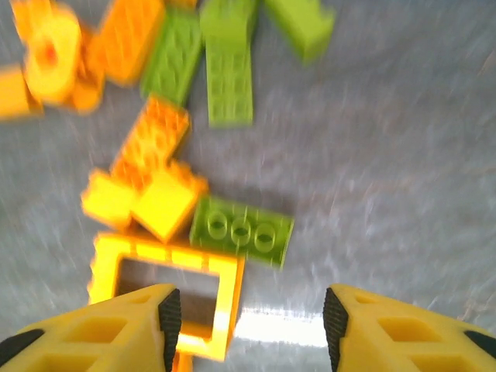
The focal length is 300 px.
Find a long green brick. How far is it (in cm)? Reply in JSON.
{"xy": [229, 93], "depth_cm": 21.1}
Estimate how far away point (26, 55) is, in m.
0.245
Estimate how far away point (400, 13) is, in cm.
20.3
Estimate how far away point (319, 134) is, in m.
0.211
